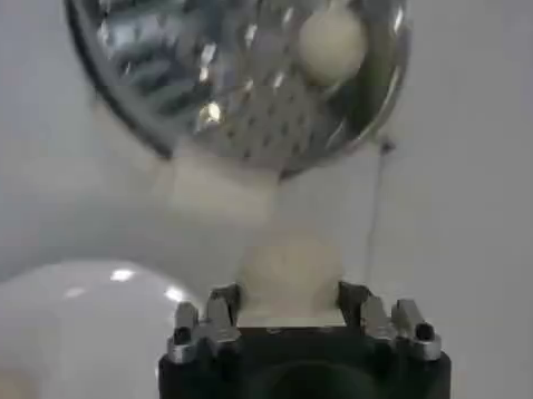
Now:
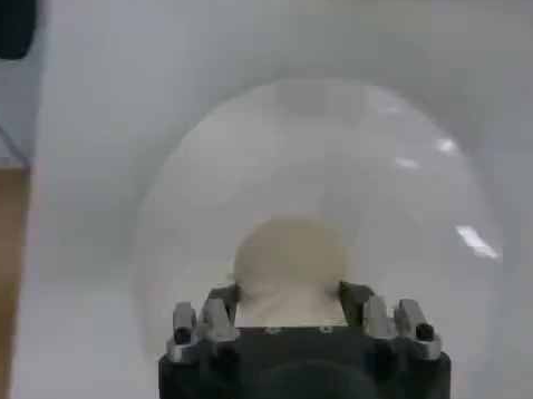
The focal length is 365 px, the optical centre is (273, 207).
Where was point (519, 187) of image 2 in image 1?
hidden
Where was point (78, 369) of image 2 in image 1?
out of view
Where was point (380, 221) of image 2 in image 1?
[143, 364]
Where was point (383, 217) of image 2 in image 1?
[145, 361]
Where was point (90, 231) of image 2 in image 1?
out of view
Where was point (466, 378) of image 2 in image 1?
out of view
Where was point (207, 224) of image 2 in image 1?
out of view
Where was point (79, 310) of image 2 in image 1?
out of view
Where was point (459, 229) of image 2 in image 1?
hidden
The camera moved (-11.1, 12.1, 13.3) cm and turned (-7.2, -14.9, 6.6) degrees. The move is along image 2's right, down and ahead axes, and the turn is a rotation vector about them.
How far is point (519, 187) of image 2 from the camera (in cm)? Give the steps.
Same point in image 1: hidden, so can't triangulate
Depth ≈ 35.0 cm
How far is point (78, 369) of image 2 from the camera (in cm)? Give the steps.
Same point in image 1: out of view, so can't triangulate
Depth ≈ 27.9 cm
